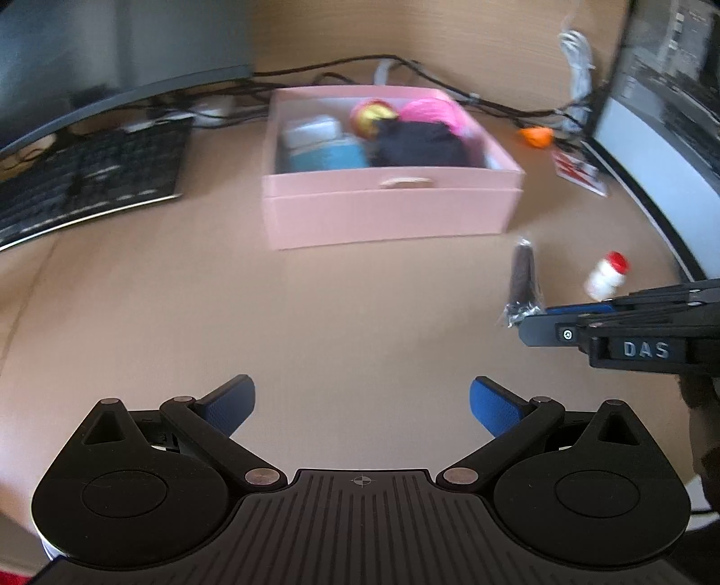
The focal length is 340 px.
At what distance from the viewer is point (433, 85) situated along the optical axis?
1.386 ft

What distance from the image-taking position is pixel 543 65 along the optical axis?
0.391 meters

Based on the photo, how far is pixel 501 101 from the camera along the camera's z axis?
1.484 ft

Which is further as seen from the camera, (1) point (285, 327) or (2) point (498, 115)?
(2) point (498, 115)

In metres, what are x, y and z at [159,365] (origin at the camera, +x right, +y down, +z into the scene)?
(-0.136, 0.047, 0.195)

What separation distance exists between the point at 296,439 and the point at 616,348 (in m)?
0.177

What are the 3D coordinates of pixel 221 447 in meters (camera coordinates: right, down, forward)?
(-0.033, 0.036, 0.070)

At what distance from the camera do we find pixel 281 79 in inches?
16.22

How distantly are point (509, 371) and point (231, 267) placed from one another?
217mm

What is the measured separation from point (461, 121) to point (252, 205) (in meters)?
0.229

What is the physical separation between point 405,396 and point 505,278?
132 mm

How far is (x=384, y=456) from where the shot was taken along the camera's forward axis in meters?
0.174

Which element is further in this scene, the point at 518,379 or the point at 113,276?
the point at 113,276

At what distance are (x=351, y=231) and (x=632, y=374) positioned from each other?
26.4cm

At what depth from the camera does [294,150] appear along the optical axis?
279mm

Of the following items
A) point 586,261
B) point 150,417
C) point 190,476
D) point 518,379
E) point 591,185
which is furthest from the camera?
point 591,185

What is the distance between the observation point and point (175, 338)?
0.209 m

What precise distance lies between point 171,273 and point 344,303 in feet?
0.473

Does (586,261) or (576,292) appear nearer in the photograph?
(576,292)

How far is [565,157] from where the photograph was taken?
412 millimetres

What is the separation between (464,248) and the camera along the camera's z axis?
27.5cm

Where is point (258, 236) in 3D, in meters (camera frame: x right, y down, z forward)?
(-0.086, -0.050, 0.270)

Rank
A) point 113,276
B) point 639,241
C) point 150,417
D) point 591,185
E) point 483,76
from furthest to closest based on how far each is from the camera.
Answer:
point 483,76, point 591,185, point 639,241, point 113,276, point 150,417
